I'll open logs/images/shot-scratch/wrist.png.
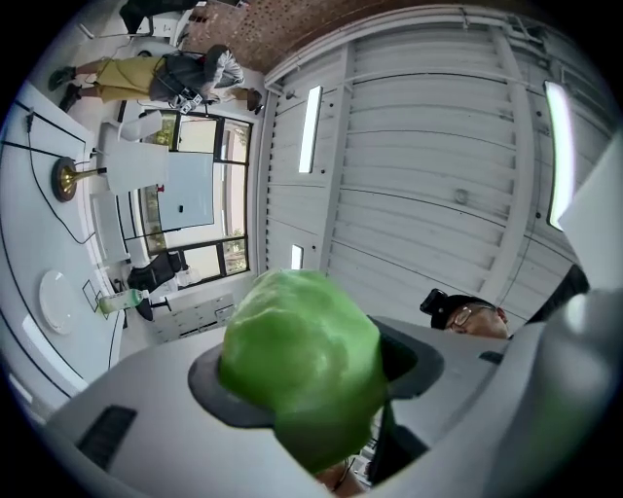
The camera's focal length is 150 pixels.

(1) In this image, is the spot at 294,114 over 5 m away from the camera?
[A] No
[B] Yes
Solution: [A] No
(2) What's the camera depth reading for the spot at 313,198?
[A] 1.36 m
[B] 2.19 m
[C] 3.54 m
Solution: [B] 2.19 m
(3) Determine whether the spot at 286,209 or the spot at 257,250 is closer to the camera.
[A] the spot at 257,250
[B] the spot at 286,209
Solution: [B] the spot at 286,209
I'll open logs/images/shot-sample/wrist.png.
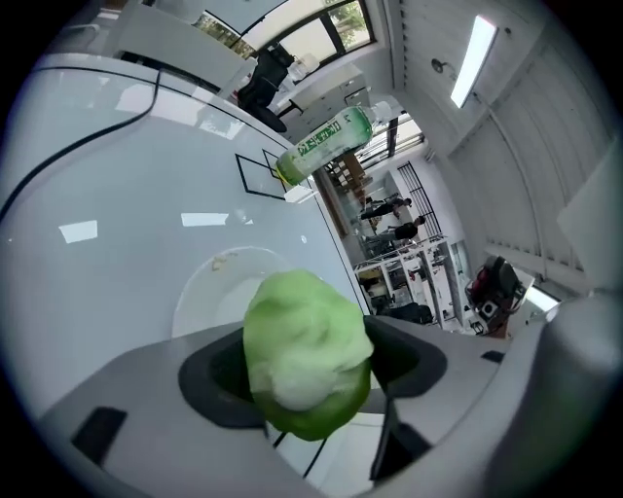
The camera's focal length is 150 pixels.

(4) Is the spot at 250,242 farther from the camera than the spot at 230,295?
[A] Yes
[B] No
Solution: [A] Yes
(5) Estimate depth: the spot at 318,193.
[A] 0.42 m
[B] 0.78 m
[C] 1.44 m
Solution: [A] 0.42 m
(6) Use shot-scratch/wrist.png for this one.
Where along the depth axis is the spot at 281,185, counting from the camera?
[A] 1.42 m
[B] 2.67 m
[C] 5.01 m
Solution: [B] 2.67 m
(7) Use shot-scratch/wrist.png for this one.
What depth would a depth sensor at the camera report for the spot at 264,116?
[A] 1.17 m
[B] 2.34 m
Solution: [B] 2.34 m
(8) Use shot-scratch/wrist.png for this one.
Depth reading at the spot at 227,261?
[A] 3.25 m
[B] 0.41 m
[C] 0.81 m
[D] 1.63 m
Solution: [A] 3.25 m
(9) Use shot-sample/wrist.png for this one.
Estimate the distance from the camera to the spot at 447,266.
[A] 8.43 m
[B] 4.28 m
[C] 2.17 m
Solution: [C] 2.17 m
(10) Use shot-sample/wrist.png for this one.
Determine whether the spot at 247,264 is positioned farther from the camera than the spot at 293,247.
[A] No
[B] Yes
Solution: [A] No
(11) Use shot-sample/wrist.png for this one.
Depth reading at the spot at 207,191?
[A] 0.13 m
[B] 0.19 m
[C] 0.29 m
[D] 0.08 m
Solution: [A] 0.13 m
